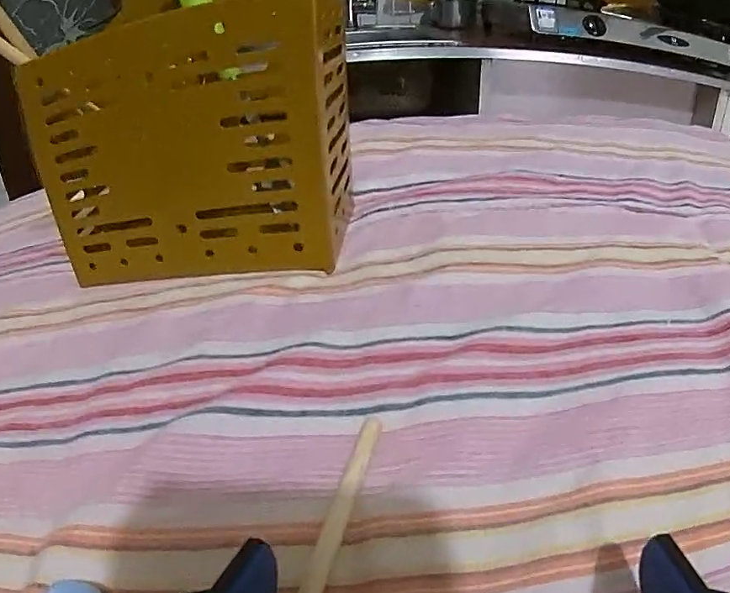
Operator: Is pixel x=169, y=284 less than 4 inches from the camera? True or false?
Robot: False.
Operator: The pink striped woven tablecloth located at x=579, y=351 — depth? Reply in plain English.
Robot: Estimated at 6.9 inches.
Operator: How far away from the viewer does pixel x=225, y=102 sit? Reply in plain English.
Robot: The depth is 8.0 inches.
Operator: Could you tell me how far apart the pink striped woven tablecloth located at x=579, y=351 and the perforated mustard-yellow utensil box located at x=192, y=140 really are? Reply in plain English.
Robot: It's about 7.2 inches.
